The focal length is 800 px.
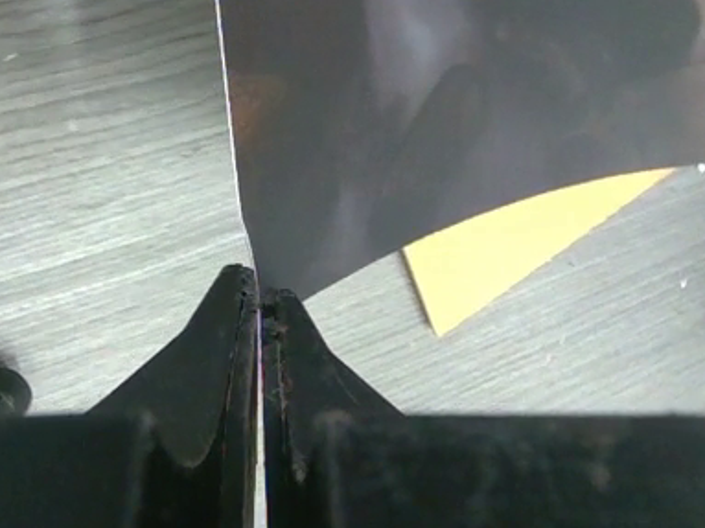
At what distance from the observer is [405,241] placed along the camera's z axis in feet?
0.880

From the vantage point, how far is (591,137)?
291 mm

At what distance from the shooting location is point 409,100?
0.787 feet

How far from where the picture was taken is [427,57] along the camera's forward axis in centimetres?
23.5

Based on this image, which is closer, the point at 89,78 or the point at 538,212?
the point at 89,78

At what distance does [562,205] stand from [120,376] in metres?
0.169

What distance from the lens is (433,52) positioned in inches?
9.24

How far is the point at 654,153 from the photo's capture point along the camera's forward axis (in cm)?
31.4

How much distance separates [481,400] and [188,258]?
15.9 centimetres

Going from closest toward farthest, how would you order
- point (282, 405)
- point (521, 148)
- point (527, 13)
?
point (282, 405) < point (527, 13) < point (521, 148)

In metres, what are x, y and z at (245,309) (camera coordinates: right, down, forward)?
(-0.017, 0.007, 0.123)

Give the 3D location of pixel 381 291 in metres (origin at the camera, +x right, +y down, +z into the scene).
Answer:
(0.009, 0.009, 0.278)

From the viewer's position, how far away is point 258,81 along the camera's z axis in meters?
0.209

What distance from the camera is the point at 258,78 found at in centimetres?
20.8

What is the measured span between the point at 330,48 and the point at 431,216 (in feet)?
0.247

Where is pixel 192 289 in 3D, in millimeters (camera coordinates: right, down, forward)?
(-48, 8, 237)

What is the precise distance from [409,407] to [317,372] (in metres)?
0.226

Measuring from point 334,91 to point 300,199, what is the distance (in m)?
0.035

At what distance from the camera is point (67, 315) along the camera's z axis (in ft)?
0.717

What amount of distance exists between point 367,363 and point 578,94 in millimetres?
120

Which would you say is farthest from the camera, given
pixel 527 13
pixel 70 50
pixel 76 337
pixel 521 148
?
pixel 521 148

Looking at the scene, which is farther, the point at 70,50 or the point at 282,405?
the point at 70,50

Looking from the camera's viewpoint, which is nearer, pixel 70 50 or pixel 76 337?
pixel 70 50
